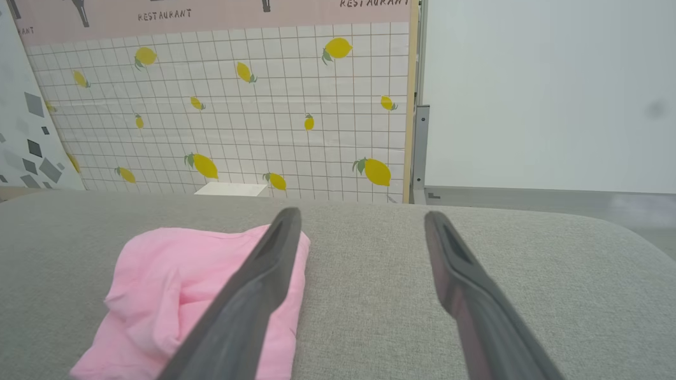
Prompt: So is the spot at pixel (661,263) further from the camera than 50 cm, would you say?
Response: no

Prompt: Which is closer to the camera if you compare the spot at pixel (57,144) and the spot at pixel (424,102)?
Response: spot at pixel (424,102)

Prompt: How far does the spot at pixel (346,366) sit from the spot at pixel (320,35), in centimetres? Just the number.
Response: 80

